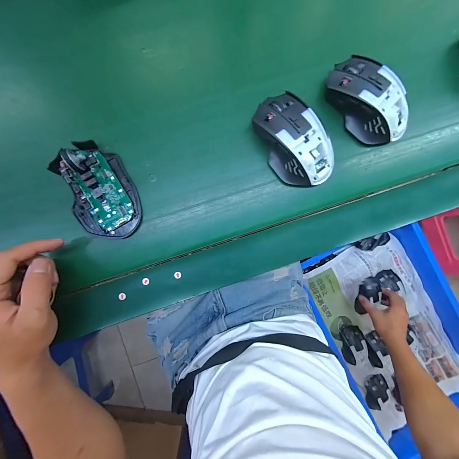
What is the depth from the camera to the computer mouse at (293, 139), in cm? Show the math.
Opposite edges: (275, 96), (313, 186)
True size parallel to the image plane ≈ 11.7 cm
Size in pixels = √((313 − 275)² + (186 − 96)²) = 98 px
Focal length ≈ 220 px
Depth = focal length × true size / size in pixels = 220 × 11.7 / 98 = 26.3 cm
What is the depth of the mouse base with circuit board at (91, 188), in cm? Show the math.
Opposite edges: (72, 142), (127, 237)
True size parallel to the image plane ≈ 12.5 cm
Size in pixels = √((127 − 72)² + (237 − 142)²) = 110 px
Depth = focal length × true size / size in pixels = 220 × 12.5 / 110 = 25.0 cm
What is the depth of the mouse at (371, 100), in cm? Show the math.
Opposite edges: (366, 57), (366, 145)
True size parallel to the image plane ≈ 10.9 cm
Size in pixels = 145 − 57 = 88 px
Depth = focal length × true size / size in pixels = 220 × 10.9 / 88 = 27.2 cm
